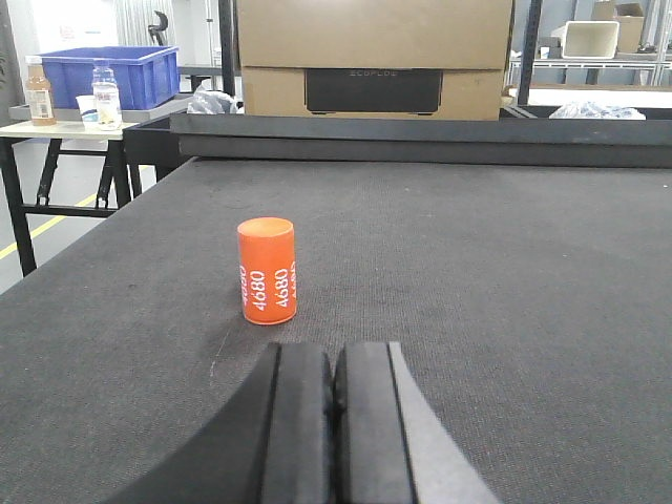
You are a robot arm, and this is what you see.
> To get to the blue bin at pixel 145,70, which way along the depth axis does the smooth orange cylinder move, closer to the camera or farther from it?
farther
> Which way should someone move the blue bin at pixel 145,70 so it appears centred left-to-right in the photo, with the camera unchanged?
right
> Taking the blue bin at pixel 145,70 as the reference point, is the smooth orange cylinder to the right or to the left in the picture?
right
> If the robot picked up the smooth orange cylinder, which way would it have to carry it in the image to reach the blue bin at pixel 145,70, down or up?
up
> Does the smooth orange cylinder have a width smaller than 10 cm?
yep
